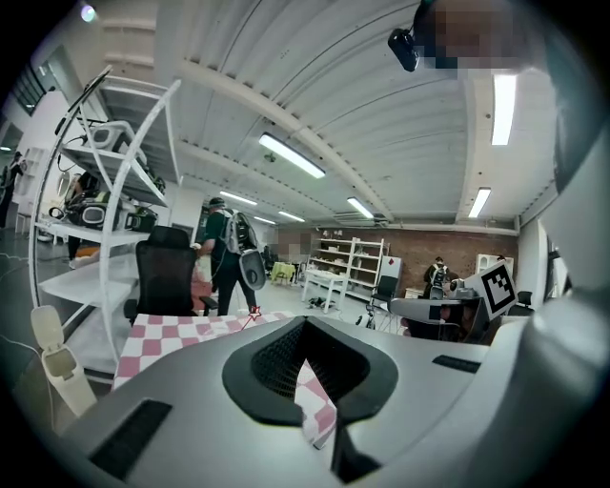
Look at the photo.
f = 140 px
[request] When you look at this photo, can you tell me which of the two, the surface at (x=333, y=254) or the surface at (x=346, y=315), is positioned farther away from the camera that took it?
[reply] surface at (x=333, y=254)
[request] What's the range from the camera to the surface at (x=253, y=234) in metres?
[reply] 1.60
[request] Tell me the distance between the camera and the surface at (x=296, y=203). Use metres.
[reply] 5.16
[request] Find the distance between the surface at (x=338, y=128) and the camera. Use metres.
[reply] 1.67
[request] Estimate the distance from the camera to the surface at (x=413, y=179). Use metres.
[reply] 2.26
